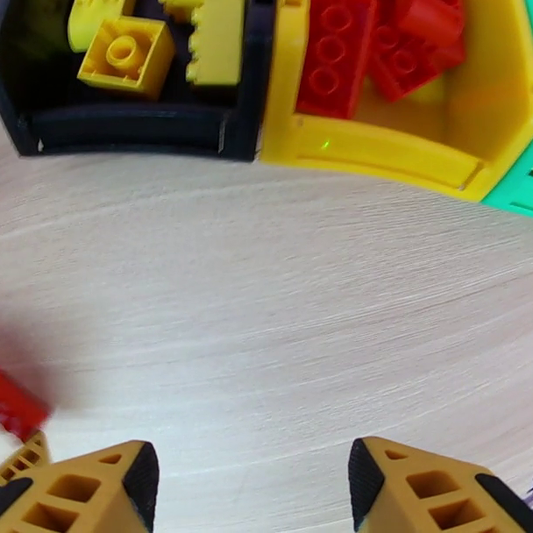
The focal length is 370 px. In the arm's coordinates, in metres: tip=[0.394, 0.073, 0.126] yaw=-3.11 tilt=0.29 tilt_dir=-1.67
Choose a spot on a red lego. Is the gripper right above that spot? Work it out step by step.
Red lego: pixel (6, 402)
Going straight down, the gripper lands at: (243, 324)
Error right in the image: about -0.159 m
Error up in the image: about -0.052 m
Image right, in the arm's axes = (cos(yaw), sin(yaw)) = (cos(-3.11), sin(-3.11)) = (-1.000, -0.032)
Image up, in the arm's axes = (-sin(yaw), cos(yaw)) = (0.032, -1.000)
Move = error right * image right + error up * image up = -0.159 * (-1.000, -0.032) + (-0.052) * (0.032, -1.000) = (0.157, 0.057) m
New position = tip + move = (0.394, 0.073) + (0.157, 0.057) = (0.551, 0.130) m
Length of the move = sqrt(0.157^2 + 0.057^2) = 0.167 m
Lined up (within 0.02 m)? 0.167 >= 0.02, so no
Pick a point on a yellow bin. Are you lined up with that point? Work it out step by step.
Yellow bin: pixel (451, 138)
Going straight down, the gripper lands at: (243, 324)
Error right in the image: about 0.119 m
Error up in the image: about 0.108 m
Image right, in the arm's axes = (cos(yaw), sin(yaw)) = (cos(-3.11), sin(-3.11)) = (-1.000, -0.032)
Image up, in the arm's axes = (-sin(yaw), cos(yaw)) = (0.032, -1.000)
Move = error right * image right + error up * image up = 0.119 * (-1.000, -0.032) + 0.108 * (0.032, -1.000) = (-0.116, -0.112) m
New position = tip + move = (0.394, 0.073) + (-0.116, -0.112) = (0.278, -0.039) m
Length of the move = sqrt((-0.116)^2 + (-0.112)^2) = 0.161 m
Lined up (within 0.02 m)? 0.161 >= 0.02, so no
